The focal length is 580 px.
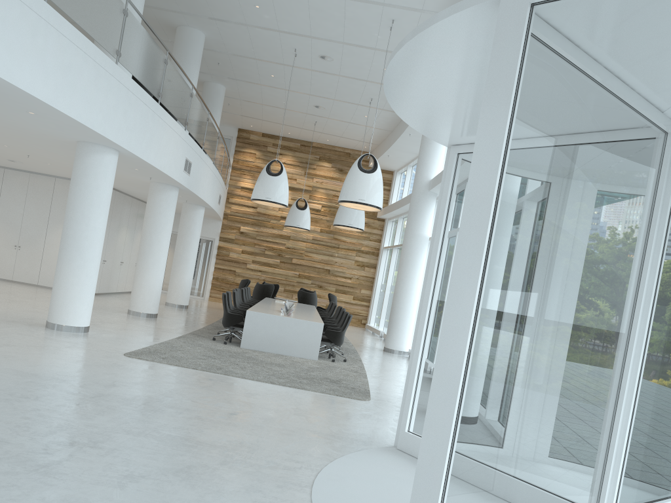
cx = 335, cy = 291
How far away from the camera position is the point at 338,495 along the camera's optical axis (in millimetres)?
4327

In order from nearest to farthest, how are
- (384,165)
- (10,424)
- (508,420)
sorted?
1. (508,420)
2. (10,424)
3. (384,165)

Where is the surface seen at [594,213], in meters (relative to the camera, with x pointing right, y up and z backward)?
(1.12, 0.34, -2.52)

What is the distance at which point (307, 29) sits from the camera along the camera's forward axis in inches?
481

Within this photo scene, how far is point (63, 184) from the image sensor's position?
1599 centimetres

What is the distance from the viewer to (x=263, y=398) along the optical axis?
7151mm

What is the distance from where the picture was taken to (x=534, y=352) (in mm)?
2616

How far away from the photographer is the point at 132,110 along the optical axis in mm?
9421

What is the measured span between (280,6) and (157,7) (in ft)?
9.74

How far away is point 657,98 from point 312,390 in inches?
250

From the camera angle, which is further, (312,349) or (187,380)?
(312,349)

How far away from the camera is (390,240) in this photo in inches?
866

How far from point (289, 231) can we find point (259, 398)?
51.4 ft

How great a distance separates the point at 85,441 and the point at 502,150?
3.75m

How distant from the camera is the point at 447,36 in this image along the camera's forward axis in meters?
3.46

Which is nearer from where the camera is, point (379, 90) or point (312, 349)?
point (312, 349)

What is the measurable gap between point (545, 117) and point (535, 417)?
54.1 inches

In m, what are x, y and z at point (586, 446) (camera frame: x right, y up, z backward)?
(1.06, -0.66, -2.47)

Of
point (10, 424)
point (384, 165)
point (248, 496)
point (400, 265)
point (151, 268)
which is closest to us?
point (248, 496)

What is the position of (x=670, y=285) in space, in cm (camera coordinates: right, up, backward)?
(136, 3, -237)

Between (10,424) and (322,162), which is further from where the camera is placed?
(322,162)

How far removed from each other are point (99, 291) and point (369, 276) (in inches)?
390

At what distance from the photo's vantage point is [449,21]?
327cm
